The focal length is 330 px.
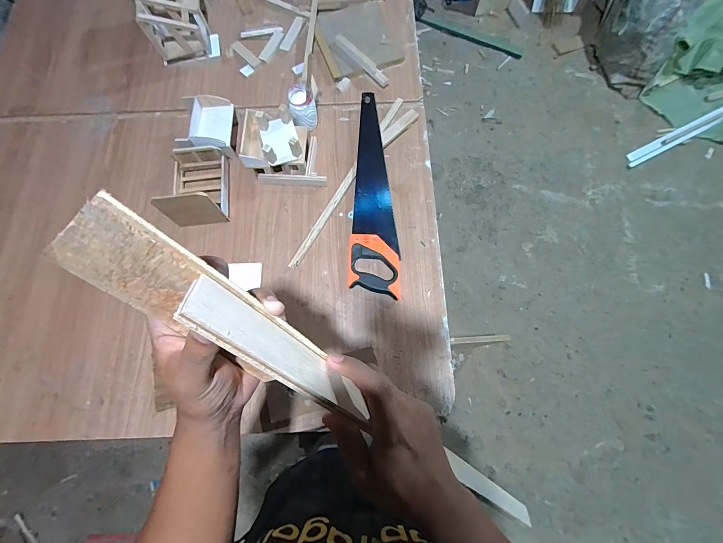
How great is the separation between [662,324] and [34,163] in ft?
7.52

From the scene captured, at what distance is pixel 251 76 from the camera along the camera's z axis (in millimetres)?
913

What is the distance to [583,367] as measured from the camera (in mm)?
1368

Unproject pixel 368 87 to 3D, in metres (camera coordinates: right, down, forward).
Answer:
(0.020, -0.493, 0.877)

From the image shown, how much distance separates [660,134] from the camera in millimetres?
1689

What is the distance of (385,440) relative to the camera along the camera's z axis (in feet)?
0.81

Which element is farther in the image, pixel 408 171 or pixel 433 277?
pixel 408 171

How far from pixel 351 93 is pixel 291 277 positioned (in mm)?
525

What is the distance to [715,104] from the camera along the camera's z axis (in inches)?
68.37

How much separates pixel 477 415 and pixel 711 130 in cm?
190.5

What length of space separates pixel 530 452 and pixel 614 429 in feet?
1.19

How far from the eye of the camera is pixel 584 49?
6.124 feet

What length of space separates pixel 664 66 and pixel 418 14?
135.9 centimetres

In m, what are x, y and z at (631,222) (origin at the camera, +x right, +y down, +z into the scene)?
(1.285, -0.232, 1.556)

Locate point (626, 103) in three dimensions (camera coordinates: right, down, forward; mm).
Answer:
(1418, -901, 1751)

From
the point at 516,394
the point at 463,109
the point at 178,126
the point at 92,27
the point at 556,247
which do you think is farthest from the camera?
the point at 463,109

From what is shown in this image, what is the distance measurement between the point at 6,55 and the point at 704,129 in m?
2.86

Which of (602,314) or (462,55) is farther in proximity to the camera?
(462,55)

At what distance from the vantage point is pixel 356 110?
2.847 feet

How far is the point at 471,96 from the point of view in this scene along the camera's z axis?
179.2 centimetres

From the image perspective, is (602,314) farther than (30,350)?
Yes

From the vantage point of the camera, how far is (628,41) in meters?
1.65

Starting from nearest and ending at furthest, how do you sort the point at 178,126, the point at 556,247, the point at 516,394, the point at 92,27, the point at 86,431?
the point at 86,431, the point at 178,126, the point at 92,27, the point at 516,394, the point at 556,247
